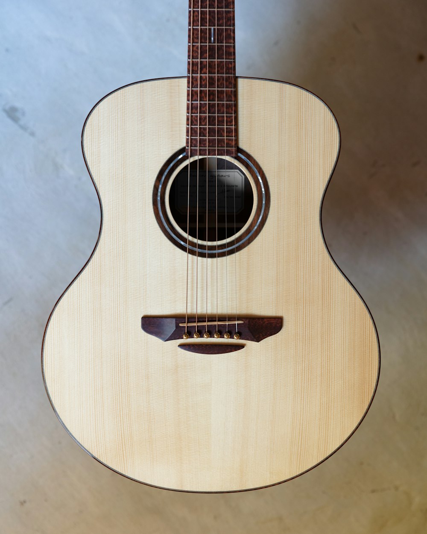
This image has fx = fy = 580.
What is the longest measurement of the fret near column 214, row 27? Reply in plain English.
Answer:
Looks like 5.0 centimeters.
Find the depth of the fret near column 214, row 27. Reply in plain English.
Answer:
67.5 centimeters from the camera.
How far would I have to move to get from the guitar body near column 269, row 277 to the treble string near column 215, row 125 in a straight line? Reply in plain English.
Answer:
Approximately 19.0 centimeters.
